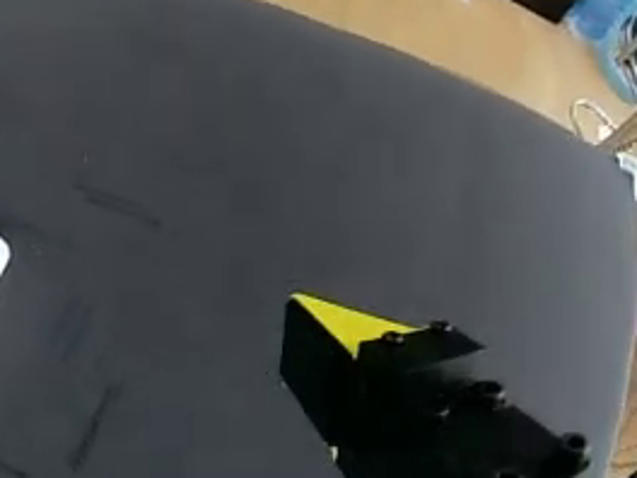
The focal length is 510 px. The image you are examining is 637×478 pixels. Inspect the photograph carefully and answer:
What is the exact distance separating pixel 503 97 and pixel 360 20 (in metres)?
0.979

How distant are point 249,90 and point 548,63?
1394mm

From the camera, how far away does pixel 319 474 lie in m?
0.270

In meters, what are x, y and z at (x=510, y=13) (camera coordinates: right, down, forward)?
(0.652, -0.629, 1.420)

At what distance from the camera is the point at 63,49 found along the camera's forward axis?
0.289 meters

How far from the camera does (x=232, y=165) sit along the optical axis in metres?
0.301

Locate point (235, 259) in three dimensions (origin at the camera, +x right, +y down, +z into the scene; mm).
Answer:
(-46, 11, 287)

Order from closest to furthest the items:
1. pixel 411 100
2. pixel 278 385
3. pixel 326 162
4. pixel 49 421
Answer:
pixel 49 421 → pixel 278 385 → pixel 326 162 → pixel 411 100

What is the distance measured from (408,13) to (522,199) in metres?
1.109

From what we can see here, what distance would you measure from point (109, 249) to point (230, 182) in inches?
3.18

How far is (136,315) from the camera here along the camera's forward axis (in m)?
0.262

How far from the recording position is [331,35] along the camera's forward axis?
0.353m

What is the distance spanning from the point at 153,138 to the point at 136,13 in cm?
10.2

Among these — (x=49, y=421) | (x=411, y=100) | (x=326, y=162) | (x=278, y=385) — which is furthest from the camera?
(x=411, y=100)

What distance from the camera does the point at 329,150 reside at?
0.323 meters

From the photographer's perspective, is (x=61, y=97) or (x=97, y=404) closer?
(x=97, y=404)

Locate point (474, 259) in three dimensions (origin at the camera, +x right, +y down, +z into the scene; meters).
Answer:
(0.106, 0.018, 0.334)

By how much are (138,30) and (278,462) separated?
0.288 m

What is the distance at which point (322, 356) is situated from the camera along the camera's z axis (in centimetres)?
10.3

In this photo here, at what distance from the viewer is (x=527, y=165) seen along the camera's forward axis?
14.64 inches

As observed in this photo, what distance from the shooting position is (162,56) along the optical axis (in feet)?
1.011

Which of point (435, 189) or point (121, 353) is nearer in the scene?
point (121, 353)

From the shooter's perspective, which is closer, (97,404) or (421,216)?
(97,404)
